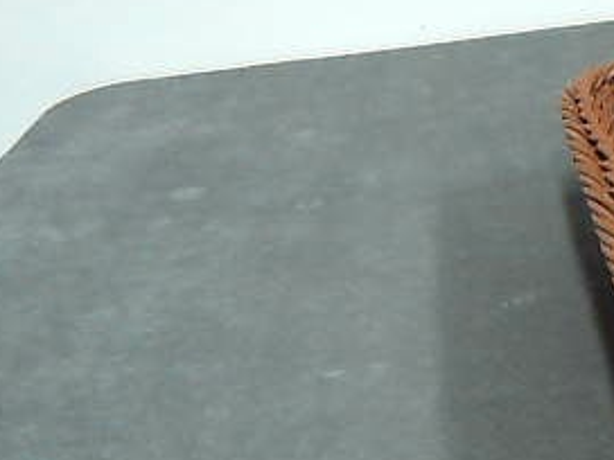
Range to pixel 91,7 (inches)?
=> About 29.0 inches.
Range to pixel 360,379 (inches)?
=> About 14.5 inches.
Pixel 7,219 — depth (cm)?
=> About 56.6 centimeters.
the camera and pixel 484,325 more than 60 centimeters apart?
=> No.
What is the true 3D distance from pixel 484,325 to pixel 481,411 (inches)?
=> About 2.2 inches.
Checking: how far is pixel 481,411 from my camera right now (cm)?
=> About 33.8 centimeters.
